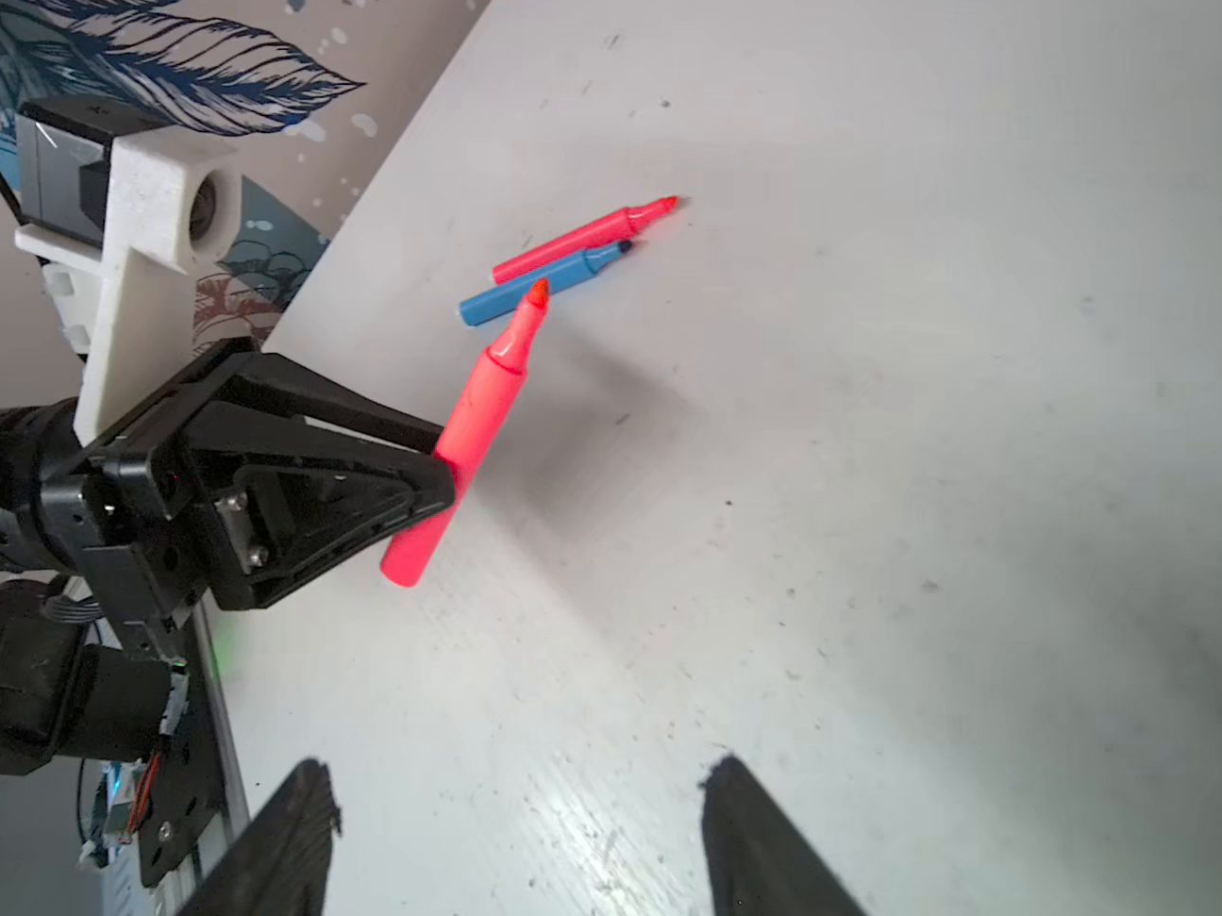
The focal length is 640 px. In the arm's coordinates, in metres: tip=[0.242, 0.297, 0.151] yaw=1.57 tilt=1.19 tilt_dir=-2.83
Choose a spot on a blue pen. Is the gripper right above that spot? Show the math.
Blue pen: at (581, 267)
Where the gripper would land: (803, 844)
Gap right in the image ~ -0.047 m
Gap up in the image ~ 0.251 m
Image right, in the arm's axes = (cos(yaw), sin(yaw)) = (cos(1.57), sin(1.57)) = (0.001, 1.000)
Image up, in the arm's axes = (-sin(yaw), cos(yaw)) = (-1.000, 0.001)
Move = gap right * image right + gap up * image up = -0.047 * (0.001, 1.000) + 0.251 * (-1.000, 0.001) = (-0.251, -0.047) m
Goal = tip + move = (0.242, 0.297) + (-0.251, -0.047) = (-0.009, 0.250) m
Distance to move = sqrt((-0.251)**2 + (-0.047)**2) = 0.255 m
Lined up (within 0.02 m)? 0.255 >= 0.02, so no
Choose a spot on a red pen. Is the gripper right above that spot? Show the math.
Red pen: at (631, 220)
Where the gripper would land: (803, 844)
Gap right in the image ~ -0.015 m
Gap up in the image ~ 0.262 m
Image right, in the arm's axes = (cos(yaw), sin(yaw)) = (cos(1.57), sin(1.57)) = (0.001, 1.000)
Image up, in the arm's axes = (-sin(yaw), cos(yaw)) = (-1.000, 0.001)
Move = gap right * image right + gap up * image up = -0.015 * (0.001, 1.000) + 0.262 * (-1.000, 0.001) = (-0.262, -0.015) m
Goal = tip + move = (0.242, 0.297) + (-0.262, -0.015) = (-0.020, 0.282) m
Distance to move = sqrt((-0.262)**2 + (-0.015)**2) = 0.262 m
Lined up (within 0.02 m)? 0.262 >= 0.02, so no
